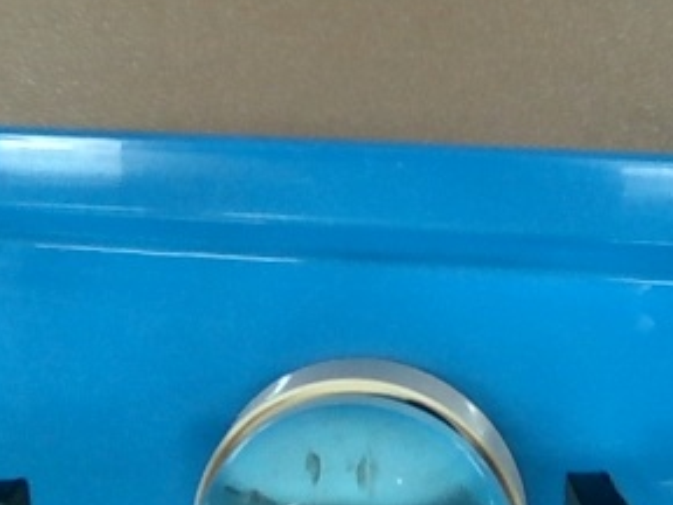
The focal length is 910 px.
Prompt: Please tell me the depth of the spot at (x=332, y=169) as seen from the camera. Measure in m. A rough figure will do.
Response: 0.15 m

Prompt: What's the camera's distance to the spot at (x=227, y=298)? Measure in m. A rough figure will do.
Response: 0.18 m

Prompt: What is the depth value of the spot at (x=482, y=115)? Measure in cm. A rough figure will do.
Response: 17 cm

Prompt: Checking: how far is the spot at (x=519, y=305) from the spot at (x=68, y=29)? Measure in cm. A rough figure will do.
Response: 11 cm

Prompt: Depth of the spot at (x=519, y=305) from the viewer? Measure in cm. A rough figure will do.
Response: 18 cm

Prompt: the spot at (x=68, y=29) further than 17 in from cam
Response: nope

